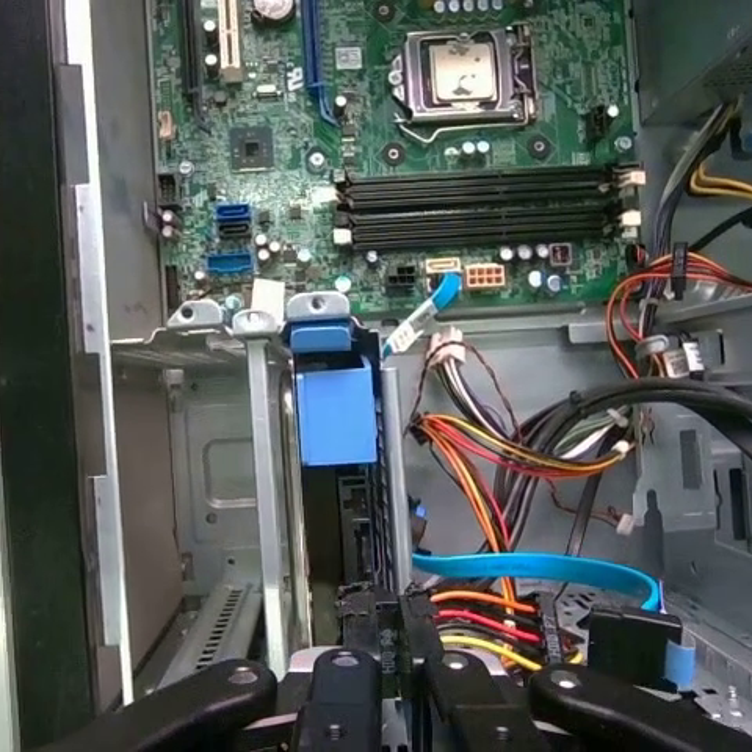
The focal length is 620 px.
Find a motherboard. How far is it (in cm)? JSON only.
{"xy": [364, 149], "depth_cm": 31.9}
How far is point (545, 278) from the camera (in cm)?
31.9
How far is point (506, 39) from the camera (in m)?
0.32
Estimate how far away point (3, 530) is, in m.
0.16
